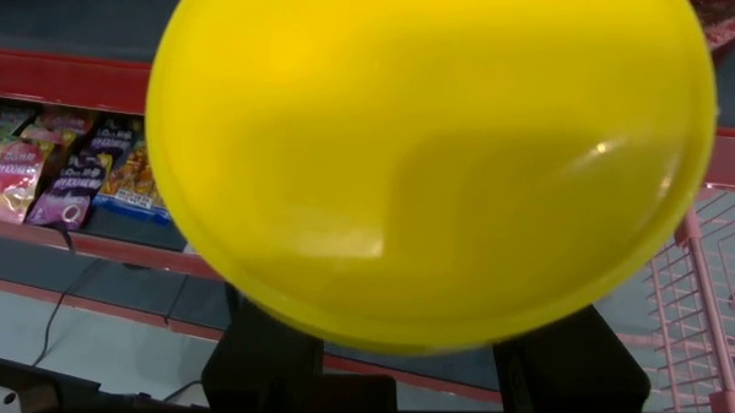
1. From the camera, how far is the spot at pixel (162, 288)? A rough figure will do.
1.06 metres
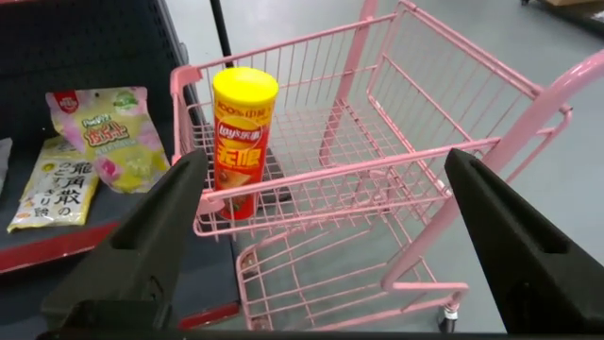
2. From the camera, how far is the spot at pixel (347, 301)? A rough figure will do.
0.93 metres
